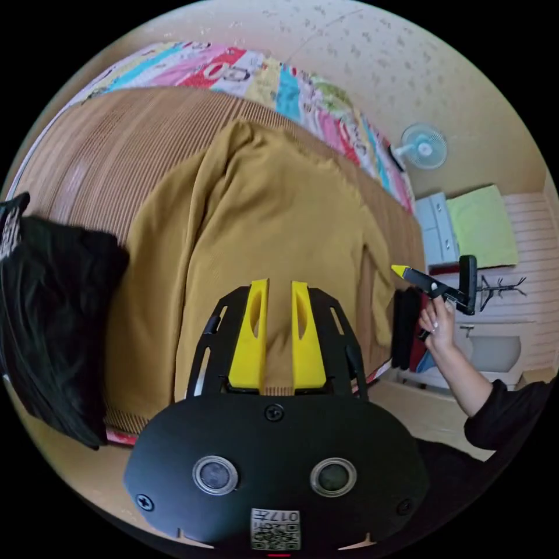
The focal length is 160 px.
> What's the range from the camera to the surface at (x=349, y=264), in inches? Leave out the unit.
15
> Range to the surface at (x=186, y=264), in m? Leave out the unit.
0.21
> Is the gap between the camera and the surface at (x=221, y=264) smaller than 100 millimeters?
no
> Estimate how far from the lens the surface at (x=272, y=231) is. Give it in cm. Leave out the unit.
29
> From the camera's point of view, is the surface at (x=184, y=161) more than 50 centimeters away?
no
